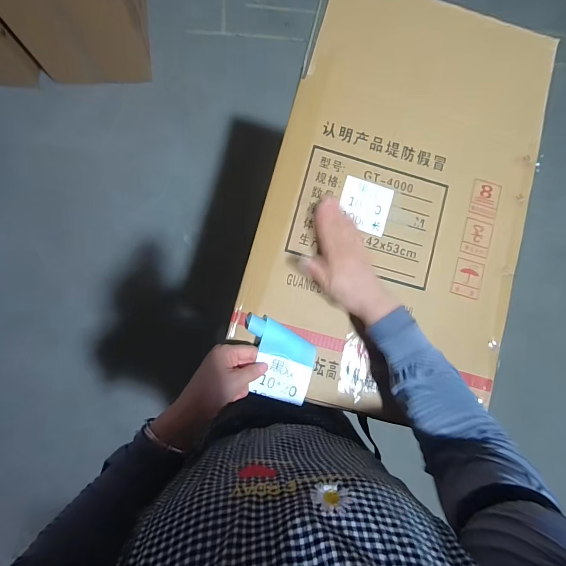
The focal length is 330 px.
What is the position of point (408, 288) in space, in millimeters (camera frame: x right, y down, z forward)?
(197, 8, 515)

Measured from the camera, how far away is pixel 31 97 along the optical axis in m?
1.552

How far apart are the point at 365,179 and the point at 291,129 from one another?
0.144 m

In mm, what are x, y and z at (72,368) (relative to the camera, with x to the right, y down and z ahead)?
(-1299, 528, 2018)

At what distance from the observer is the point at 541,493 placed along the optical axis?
0.310 metres

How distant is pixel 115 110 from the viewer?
155.5cm

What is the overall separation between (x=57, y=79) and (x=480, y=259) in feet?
6.092

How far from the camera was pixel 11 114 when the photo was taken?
1.582 m

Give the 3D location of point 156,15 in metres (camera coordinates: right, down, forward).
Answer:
(-0.574, -1.211, 1.480)

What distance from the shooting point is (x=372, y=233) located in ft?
1.695

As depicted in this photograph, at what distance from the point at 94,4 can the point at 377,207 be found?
141.0cm

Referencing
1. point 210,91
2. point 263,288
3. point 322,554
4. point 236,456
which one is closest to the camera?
point 322,554

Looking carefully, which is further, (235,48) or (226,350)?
(235,48)

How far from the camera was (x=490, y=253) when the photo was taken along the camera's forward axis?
53.2 cm

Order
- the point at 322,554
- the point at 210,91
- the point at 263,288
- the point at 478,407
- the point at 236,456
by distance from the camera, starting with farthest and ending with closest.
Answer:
1. the point at 210,91
2. the point at 263,288
3. the point at 478,407
4. the point at 236,456
5. the point at 322,554

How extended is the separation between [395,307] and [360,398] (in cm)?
14.7

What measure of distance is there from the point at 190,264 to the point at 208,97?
806 mm

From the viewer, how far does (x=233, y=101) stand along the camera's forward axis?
157.8 cm

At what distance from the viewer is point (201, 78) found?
154.0 centimetres

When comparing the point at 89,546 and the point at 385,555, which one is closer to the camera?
the point at 385,555

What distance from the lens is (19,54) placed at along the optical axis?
4.483 ft

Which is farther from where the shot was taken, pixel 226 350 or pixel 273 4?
pixel 273 4

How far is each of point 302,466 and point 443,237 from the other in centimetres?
40.5
